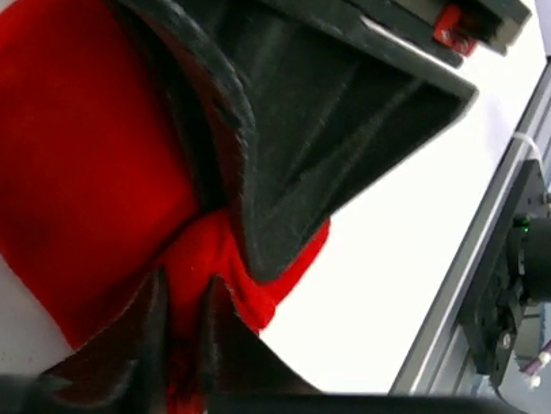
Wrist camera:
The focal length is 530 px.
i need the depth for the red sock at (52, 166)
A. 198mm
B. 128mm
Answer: B.
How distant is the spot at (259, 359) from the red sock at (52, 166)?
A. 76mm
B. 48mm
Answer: A.
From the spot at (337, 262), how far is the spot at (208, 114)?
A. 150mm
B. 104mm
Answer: A.
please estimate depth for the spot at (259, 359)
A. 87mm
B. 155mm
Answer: A.
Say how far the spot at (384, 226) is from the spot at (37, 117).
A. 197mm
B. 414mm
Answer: A.
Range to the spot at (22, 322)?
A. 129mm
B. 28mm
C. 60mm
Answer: A.
